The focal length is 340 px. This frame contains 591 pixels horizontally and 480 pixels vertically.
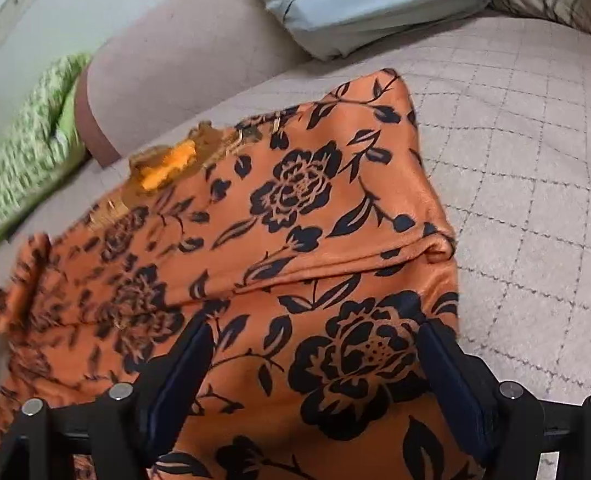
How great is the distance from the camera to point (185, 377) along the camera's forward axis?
8.6 cm

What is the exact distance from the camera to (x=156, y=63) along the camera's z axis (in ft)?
1.54

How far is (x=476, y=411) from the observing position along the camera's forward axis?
65mm

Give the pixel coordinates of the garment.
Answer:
(283, 260)

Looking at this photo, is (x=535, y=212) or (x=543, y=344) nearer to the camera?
(x=543, y=344)

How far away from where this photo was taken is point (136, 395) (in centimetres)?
7.1

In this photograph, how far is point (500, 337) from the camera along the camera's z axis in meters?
0.14

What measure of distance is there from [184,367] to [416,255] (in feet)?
0.38

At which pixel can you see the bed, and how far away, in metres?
(580, 201), 0.150 metres

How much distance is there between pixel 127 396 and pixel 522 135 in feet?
0.90

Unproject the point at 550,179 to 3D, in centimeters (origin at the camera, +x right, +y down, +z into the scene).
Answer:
(16.4, -3.8, 16.9)

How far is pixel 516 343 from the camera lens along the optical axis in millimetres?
129

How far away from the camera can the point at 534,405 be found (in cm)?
6.0

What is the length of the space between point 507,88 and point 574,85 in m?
0.07

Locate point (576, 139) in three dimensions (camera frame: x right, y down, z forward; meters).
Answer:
(0.204, -0.072, 0.174)

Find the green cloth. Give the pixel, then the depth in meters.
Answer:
[31, 150], 0.552 meters

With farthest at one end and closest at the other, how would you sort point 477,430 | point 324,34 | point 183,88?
point 183,88
point 324,34
point 477,430

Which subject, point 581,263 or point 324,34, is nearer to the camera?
point 581,263

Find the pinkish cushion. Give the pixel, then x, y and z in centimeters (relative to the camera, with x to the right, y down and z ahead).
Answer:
[175,62], at (-19.7, -28.2, 46.5)

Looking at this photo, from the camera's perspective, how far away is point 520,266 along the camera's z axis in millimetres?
150

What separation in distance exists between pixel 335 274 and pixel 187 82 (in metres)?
0.45
